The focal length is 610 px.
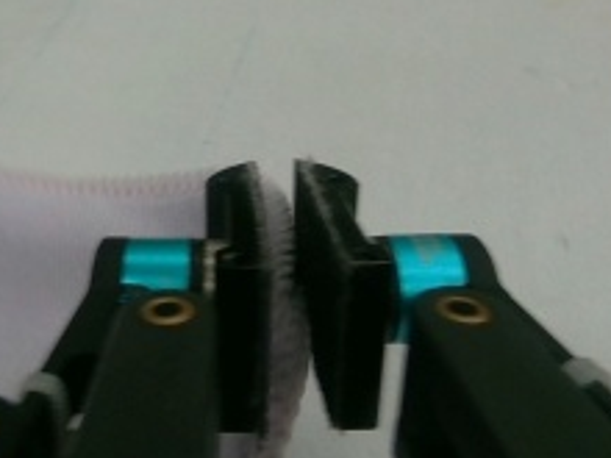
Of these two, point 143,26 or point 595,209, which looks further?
point 143,26

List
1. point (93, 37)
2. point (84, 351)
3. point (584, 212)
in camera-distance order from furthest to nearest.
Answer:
point (93, 37) → point (584, 212) → point (84, 351)

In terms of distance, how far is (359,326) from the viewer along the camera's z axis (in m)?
0.080

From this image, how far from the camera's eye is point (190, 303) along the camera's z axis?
7.0 centimetres

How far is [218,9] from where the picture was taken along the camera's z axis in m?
0.216

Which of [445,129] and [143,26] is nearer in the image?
[445,129]

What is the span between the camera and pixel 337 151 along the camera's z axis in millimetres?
180

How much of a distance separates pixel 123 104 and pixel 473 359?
15.2cm

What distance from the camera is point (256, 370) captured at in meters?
0.083

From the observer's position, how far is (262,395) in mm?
84

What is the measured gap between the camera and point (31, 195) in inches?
5.99

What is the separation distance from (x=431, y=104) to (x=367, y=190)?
41mm

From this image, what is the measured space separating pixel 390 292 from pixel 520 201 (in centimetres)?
10.7

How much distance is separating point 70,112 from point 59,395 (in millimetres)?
142

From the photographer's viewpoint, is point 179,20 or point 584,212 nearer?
point 584,212

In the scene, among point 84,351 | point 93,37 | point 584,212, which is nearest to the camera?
point 84,351

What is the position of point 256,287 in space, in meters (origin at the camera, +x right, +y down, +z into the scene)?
(-0.007, 0.008, 0.080)

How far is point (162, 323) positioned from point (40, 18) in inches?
7.41

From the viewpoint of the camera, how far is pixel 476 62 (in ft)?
0.677

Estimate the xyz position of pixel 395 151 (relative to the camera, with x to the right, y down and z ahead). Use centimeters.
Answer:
(2.6, -2.3, 18.2)

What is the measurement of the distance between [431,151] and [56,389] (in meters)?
0.142

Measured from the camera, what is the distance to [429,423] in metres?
0.072

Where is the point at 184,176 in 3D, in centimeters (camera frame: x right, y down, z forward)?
(-3.5, -1.5, 16.9)
